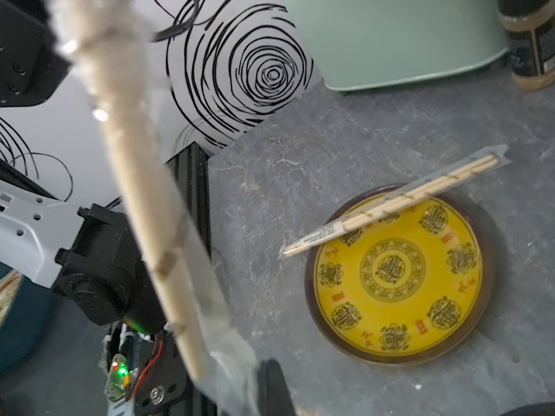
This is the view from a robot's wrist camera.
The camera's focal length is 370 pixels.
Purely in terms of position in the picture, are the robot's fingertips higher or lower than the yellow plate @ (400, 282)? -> lower
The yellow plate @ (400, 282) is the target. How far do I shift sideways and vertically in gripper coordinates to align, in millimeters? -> right 116 millimeters, then down 123 millimeters
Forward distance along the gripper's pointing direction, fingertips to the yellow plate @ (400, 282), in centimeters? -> 16.9 centimeters
